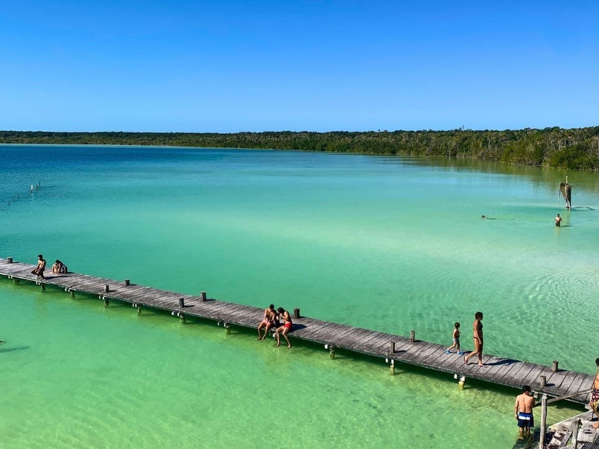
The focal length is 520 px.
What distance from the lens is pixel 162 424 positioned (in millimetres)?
11946

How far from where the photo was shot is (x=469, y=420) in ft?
38.4

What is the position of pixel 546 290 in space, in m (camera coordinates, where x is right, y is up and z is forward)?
(9.90, -2.66, 20.47)

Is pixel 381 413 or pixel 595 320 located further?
pixel 595 320

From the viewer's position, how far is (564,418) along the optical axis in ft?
37.9

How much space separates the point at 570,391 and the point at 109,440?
1045cm

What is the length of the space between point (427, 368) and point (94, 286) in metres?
13.0

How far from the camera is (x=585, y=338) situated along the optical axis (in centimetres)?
1576

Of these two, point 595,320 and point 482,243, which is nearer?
point 595,320

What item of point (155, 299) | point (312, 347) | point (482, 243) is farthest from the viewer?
point (482, 243)

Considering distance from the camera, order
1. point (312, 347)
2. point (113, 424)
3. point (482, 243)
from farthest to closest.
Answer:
point (482, 243) → point (312, 347) → point (113, 424)

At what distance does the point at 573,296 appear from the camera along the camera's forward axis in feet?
64.7

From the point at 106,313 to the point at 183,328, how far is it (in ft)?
11.2

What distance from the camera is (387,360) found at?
559 inches

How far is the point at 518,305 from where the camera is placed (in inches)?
741

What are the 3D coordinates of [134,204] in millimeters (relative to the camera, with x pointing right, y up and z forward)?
(-14736, 1814, 47090)

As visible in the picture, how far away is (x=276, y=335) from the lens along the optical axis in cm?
1572

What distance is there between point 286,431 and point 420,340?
549 centimetres

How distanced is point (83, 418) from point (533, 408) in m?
10.1

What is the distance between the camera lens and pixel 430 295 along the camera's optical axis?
20.3 m

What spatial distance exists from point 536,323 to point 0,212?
134 feet

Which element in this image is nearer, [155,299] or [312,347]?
[312,347]

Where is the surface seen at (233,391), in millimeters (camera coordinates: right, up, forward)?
(-1689, -4262, 13339)
